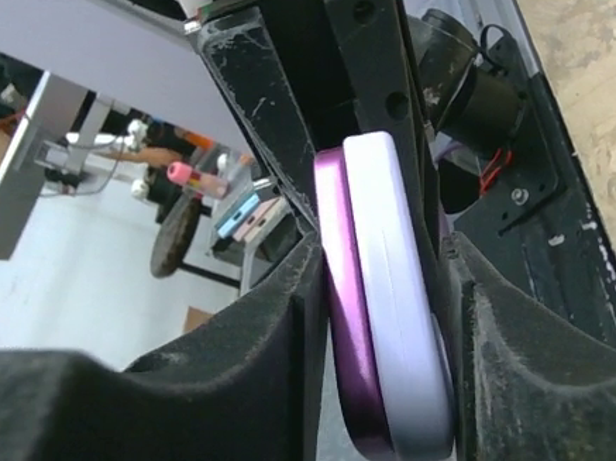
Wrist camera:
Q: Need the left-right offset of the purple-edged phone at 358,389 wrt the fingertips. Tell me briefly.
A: Estimate: 0.005 metres to the left.
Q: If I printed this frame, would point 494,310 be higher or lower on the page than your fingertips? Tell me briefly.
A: In the frame, point 494,310 appears lower than the fingertips.
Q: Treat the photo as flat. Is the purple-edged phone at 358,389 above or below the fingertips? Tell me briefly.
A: In the photo, the purple-edged phone at 358,389 is below the fingertips.
